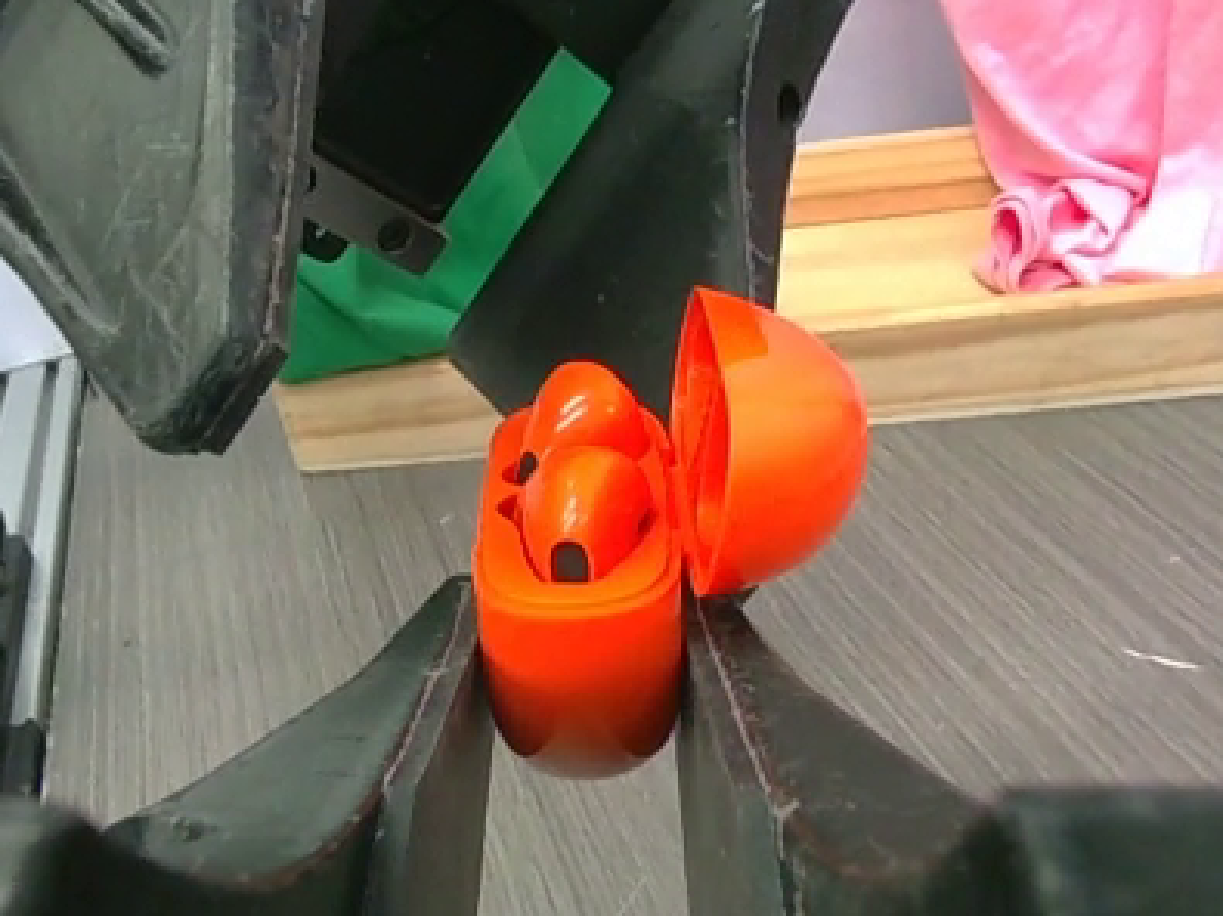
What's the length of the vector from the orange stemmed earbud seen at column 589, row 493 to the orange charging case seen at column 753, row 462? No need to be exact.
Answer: 17 millimeters.
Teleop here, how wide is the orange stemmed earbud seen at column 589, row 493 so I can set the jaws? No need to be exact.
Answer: 13 millimeters.
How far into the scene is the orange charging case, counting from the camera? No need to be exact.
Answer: 109 millimeters.
